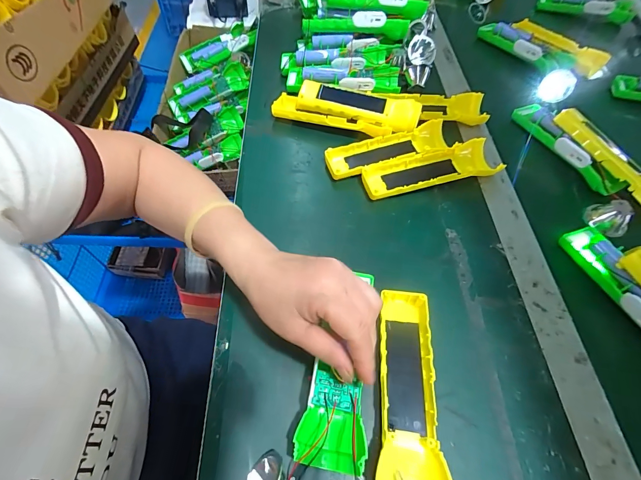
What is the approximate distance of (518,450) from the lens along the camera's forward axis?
25.6cm

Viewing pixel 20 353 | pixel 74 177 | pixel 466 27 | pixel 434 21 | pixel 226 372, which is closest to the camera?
pixel 20 353

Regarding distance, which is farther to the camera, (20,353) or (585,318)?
(585,318)

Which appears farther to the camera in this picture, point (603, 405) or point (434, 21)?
point (434, 21)

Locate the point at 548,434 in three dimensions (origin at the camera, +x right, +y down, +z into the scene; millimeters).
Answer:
(186, 160, 264)

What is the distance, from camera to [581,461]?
0.255 metres

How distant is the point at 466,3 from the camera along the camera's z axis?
0.766 m

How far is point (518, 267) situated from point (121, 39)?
2.688 feet

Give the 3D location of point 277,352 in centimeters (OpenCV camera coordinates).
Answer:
(-3.9, 10.3, 28.5)

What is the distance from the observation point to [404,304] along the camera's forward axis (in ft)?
1.041

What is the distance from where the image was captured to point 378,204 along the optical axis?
1.277 ft

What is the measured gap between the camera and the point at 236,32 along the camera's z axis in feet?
2.483

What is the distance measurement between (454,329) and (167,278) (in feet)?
3.273

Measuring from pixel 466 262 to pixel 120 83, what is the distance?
30.33 inches

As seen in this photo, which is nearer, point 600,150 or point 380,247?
point 380,247

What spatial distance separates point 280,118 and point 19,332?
389mm

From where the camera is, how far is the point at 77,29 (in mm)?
495

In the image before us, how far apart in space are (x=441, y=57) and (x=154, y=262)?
3.255 feet

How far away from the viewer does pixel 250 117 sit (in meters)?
0.464

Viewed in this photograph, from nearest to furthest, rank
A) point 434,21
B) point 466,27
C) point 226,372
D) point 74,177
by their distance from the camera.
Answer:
point 74,177
point 226,372
point 434,21
point 466,27

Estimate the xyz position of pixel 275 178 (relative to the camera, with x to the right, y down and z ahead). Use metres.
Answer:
(-0.058, -0.077, 0.405)

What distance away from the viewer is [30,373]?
159 millimetres

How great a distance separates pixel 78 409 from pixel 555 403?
14.18 inches
